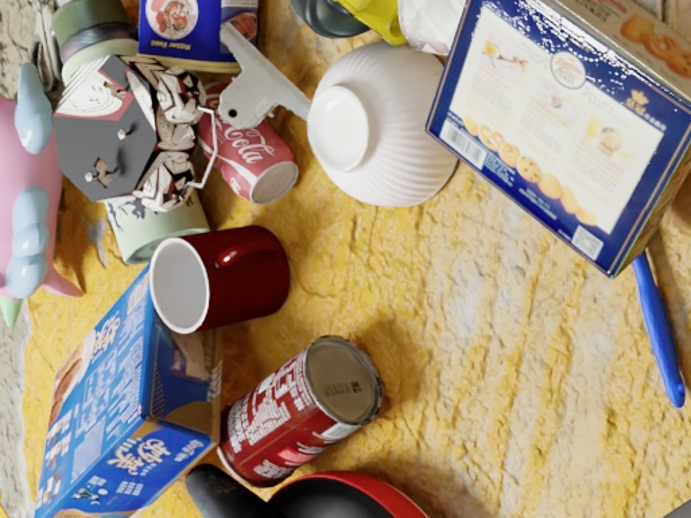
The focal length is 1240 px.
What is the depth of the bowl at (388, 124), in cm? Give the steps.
Endpoints: (381, 41), (381, 206)
Physical span: about 11.3 cm
Apparent span = 206 - 41 = 165 px
Distance = focal length * physical span / apparent span = 1240 * 11.3 / 165 = 84.9 cm
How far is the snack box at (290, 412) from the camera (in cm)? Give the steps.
Endpoints: (226, 468), (370, 357)
Physical span: about 13.3 cm
Apparent span = sqrt((370 - 226)^2 + (468 - 357)^2) = 182 px
Distance = focal length * physical span / apparent span = 1240 * 13.3 / 182 = 90.6 cm
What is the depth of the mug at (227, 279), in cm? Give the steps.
Endpoints: (150, 291), (290, 267)
Physical span: about 10.9 cm
Apparent span = sqrt((290 - 150)^2 + (291 - 267)^2) = 142 px
Distance = focal length * physical span / apparent span = 1240 * 10.9 / 142 = 95.2 cm
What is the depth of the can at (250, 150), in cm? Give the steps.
Endpoints: (204, 90), (287, 193)
Physical span: about 10.2 cm
Apparent span = sqrt((287 - 204)^2 + (193 - 90)^2) = 132 px
Distance = focal length * physical span / apparent span = 1240 * 10.2 / 132 = 95.8 cm
